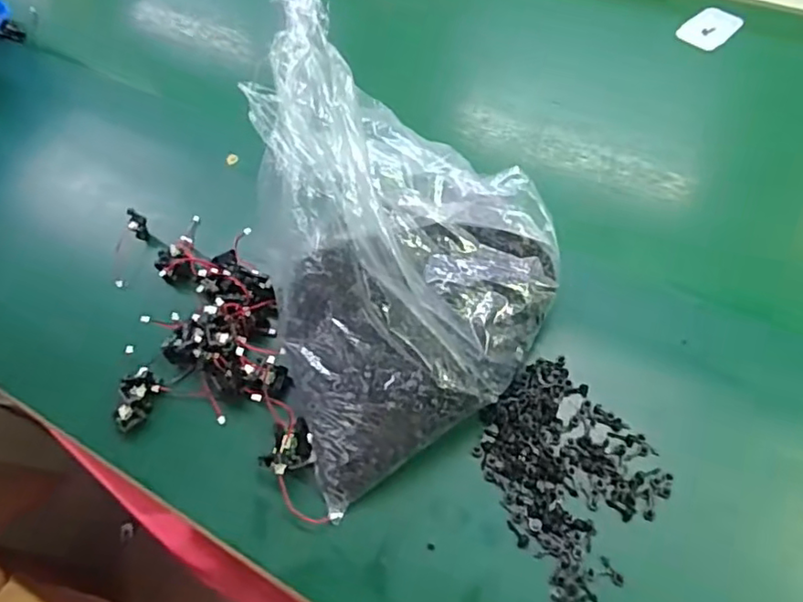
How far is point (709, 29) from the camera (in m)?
0.621
